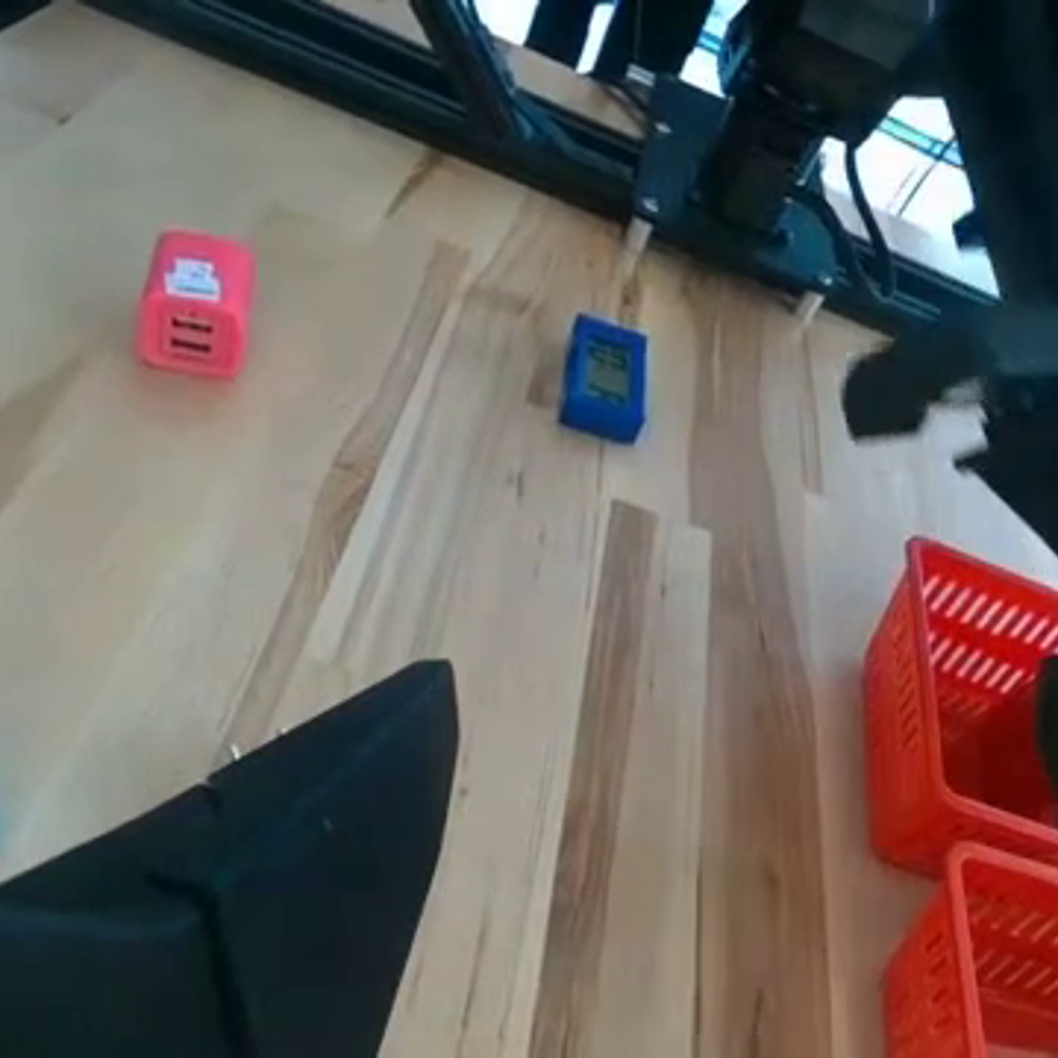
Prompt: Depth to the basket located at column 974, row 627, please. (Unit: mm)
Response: 374 millimeters.

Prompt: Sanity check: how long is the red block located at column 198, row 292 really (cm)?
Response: close to 5.0 centimeters

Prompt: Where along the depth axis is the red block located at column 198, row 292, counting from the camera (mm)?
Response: The red block located at column 198, row 292 sits about 325 millimeters away.

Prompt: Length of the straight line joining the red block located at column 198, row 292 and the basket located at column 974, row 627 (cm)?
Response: My estimate is 31.1 centimeters.

